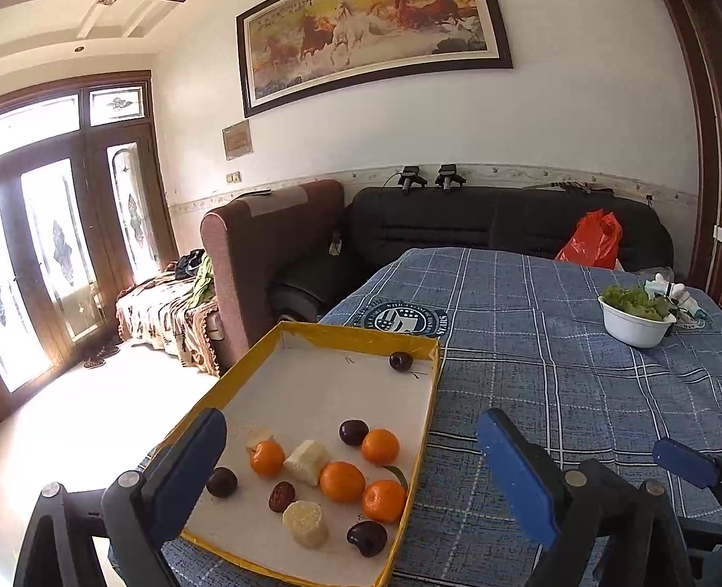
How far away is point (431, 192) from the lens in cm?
166.4

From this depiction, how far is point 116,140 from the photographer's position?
215.3cm

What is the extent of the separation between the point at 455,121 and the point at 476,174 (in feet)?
1.094

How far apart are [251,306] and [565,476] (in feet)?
4.983

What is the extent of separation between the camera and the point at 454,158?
169.0 centimetres

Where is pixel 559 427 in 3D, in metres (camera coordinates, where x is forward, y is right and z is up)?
(0.278, 0.219, -0.141)

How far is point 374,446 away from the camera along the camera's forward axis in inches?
10.41

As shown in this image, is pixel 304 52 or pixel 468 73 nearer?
pixel 468 73

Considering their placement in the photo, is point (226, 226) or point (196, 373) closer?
point (226, 226)

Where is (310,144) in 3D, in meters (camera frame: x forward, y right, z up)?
(2.032, -0.340, 1.040)

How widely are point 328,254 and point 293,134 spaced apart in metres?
1.022

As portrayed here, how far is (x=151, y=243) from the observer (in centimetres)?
273.9

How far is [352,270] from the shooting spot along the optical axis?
1.696 meters

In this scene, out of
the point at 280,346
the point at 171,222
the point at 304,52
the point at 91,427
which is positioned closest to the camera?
the point at 280,346

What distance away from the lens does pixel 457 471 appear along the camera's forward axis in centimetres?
25.6

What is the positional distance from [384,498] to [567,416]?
0.763 feet

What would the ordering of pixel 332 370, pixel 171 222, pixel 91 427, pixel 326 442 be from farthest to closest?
pixel 171 222
pixel 91 427
pixel 332 370
pixel 326 442

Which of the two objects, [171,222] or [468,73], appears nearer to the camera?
[468,73]

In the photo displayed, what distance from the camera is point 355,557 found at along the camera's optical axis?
0.593 feet

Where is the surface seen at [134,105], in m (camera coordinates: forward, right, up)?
(2.240, -2.284, 1.999)

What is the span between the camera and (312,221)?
174.2cm

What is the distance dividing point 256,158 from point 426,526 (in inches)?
100.38

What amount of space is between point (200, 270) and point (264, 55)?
5.547 ft
